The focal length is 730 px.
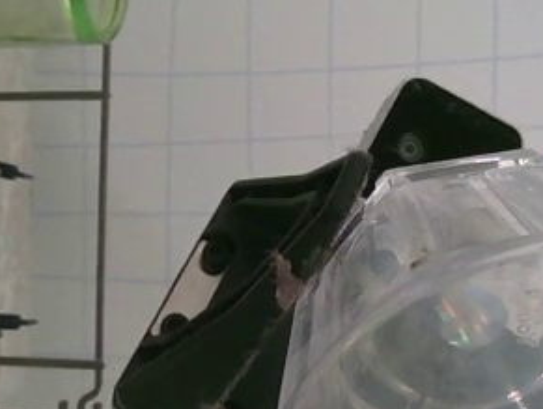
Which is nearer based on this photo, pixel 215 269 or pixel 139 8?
pixel 215 269

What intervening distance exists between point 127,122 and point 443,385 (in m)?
0.699

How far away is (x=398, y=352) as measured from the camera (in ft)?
0.305

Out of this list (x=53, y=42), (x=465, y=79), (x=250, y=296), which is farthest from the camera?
(x=465, y=79)

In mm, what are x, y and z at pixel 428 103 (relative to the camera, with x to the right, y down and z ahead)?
(47, -30, 222)

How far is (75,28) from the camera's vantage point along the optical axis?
322 millimetres

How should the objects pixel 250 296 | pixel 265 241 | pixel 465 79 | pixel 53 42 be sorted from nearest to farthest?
pixel 250 296 < pixel 265 241 < pixel 53 42 < pixel 465 79

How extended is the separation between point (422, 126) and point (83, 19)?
0.557 feet

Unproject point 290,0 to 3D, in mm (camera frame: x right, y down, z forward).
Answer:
(19, -206, 747)

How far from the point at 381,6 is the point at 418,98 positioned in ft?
1.783

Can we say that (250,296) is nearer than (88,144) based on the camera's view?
Yes

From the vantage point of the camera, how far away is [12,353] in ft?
2.165

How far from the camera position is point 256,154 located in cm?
74.3

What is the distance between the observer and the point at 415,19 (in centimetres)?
73.4

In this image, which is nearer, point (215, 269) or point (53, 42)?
point (215, 269)

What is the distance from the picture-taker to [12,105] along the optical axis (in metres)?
0.639

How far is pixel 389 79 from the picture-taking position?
73.4 centimetres

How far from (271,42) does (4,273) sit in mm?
343

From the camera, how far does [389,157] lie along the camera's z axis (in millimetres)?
223

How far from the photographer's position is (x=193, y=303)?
17.4cm

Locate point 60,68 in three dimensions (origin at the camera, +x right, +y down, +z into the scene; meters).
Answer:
(-0.220, -0.142, 0.765)

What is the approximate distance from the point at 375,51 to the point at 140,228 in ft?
0.974

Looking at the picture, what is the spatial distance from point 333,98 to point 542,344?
26.16 inches
